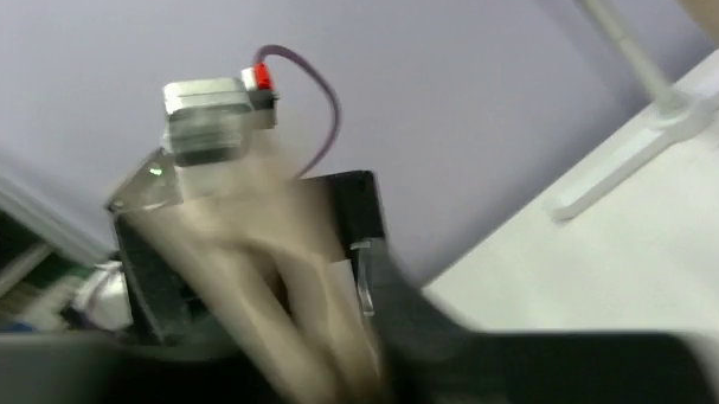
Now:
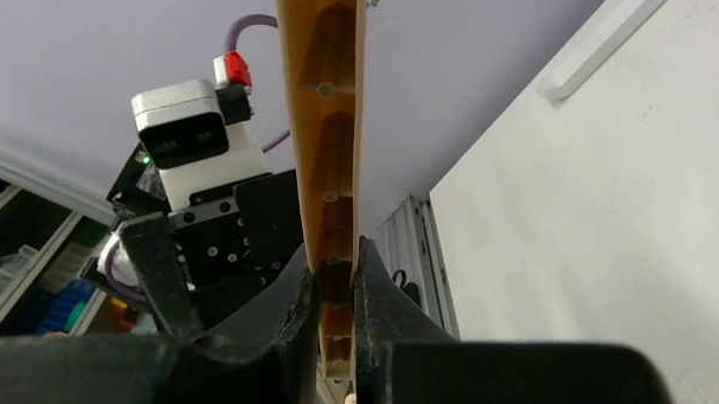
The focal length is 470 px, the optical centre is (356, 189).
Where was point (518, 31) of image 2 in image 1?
[528, 150]
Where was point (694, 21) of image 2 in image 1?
[694, 170]
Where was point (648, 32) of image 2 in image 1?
[651, 172]
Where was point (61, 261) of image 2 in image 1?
[8, 300]
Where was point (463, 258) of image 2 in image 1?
hidden
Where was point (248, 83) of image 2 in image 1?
moved
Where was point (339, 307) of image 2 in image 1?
moved
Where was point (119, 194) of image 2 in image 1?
moved
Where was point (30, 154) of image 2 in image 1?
[34, 186]
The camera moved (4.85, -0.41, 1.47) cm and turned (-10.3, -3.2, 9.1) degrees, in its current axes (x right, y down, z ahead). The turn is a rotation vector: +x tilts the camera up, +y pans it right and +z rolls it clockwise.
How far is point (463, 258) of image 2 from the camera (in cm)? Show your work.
Match in image 1: hidden, so can't triangulate
Estimated depth: about 58.7 cm
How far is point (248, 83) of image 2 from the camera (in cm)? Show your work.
Match in image 1: it moved, so can't triangulate
Estimated depth: about 25.4 cm
